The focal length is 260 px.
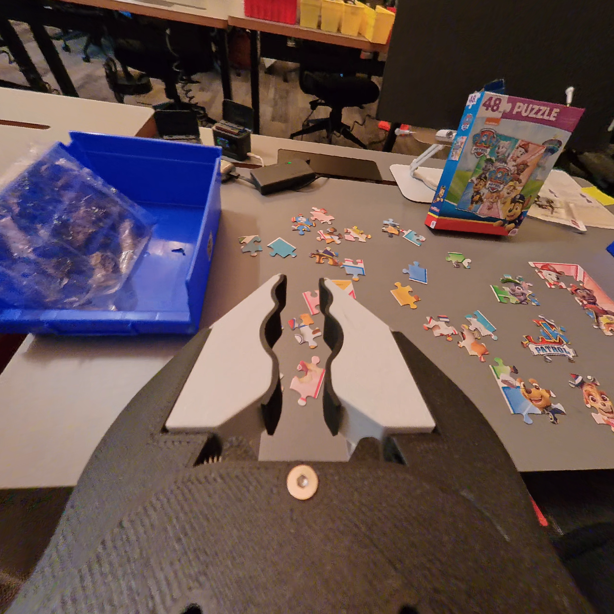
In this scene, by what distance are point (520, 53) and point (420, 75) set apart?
0.164m

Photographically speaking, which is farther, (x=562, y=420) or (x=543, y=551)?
(x=562, y=420)

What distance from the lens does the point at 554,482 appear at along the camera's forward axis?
30.1 centimetres

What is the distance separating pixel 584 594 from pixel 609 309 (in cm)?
45.2

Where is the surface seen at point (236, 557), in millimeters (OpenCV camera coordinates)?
(-11, 40, 41)

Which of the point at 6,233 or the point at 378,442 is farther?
the point at 6,233

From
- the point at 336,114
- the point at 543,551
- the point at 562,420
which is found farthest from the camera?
the point at 336,114

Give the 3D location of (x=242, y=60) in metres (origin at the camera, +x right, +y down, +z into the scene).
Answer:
(-0.798, -3.039, 3.173)

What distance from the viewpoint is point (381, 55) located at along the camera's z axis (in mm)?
1475

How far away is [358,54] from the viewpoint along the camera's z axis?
1.454 meters

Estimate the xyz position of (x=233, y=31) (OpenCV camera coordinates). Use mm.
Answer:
(-854, -3209, 2997)

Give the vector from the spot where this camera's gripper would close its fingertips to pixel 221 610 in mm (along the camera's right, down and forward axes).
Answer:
(-12, 58, -116)

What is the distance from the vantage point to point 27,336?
306 mm

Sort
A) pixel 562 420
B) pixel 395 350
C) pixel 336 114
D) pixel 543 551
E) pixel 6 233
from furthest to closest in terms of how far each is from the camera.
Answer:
pixel 336 114 → pixel 562 420 → pixel 6 233 → pixel 395 350 → pixel 543 551

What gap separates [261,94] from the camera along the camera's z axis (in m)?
2.843

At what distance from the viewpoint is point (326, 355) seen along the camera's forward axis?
333mm

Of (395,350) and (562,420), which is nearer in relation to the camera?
(395,350)

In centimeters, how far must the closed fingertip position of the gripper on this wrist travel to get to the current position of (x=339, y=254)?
31.3

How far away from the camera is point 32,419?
0.250m

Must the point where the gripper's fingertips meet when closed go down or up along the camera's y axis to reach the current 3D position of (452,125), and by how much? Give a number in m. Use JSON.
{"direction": "up", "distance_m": 0.315}

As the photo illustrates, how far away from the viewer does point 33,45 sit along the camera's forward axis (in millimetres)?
2640

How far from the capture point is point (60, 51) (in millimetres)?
2748

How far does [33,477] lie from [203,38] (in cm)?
195.0

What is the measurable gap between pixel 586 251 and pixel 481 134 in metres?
0.381

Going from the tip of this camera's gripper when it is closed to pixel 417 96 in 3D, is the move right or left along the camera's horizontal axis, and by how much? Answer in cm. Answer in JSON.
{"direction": "right", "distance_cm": 19.0}

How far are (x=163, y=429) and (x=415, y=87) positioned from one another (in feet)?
1.941

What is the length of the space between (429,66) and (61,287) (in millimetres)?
615
